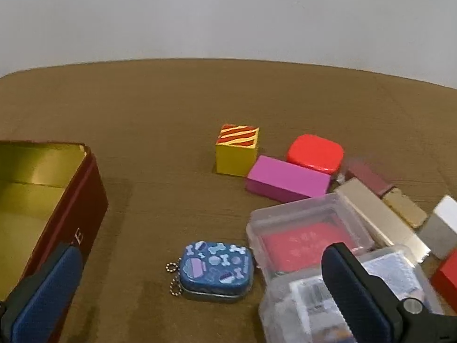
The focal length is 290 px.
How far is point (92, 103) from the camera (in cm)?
38.6
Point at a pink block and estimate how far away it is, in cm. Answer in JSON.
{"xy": [280, 180], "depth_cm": 25.2}
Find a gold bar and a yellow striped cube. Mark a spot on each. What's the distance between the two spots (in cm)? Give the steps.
Gold bar: at (382, 223), depth ≈ 20.4 cm
Yellow striped cube: at (236, 149), depth ≈ 26.8 cm
Difference across the image ≈ 13.4 cm
Depth difference = 26.8 - 20.4 = 6.4 cm
Total distance = sqrt(difference across the image^2 + depth difference^2) = sqrt(13.4^2 + 6.4^2) = 14.8 cm
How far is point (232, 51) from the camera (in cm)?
48.1
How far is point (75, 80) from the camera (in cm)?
46.0
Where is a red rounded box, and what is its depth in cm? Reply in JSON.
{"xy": [306, 149], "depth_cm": 28.1}
